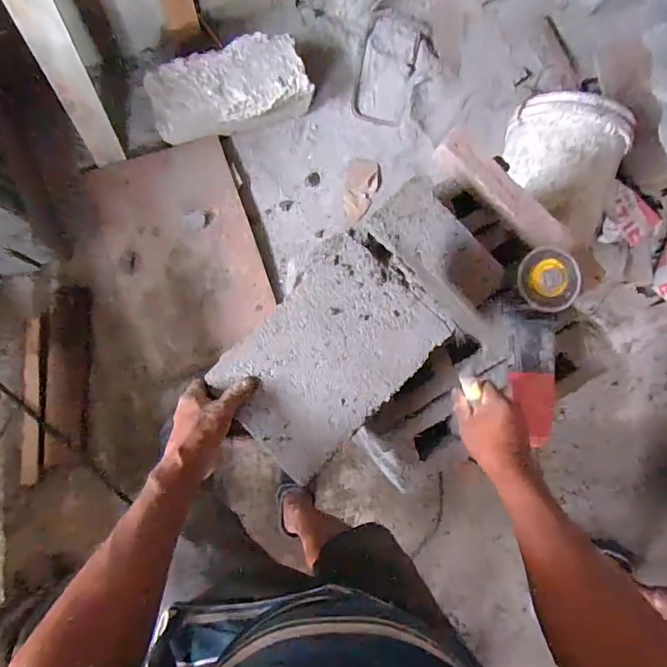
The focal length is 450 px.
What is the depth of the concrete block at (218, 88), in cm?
114.9
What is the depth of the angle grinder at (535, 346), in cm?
66.9
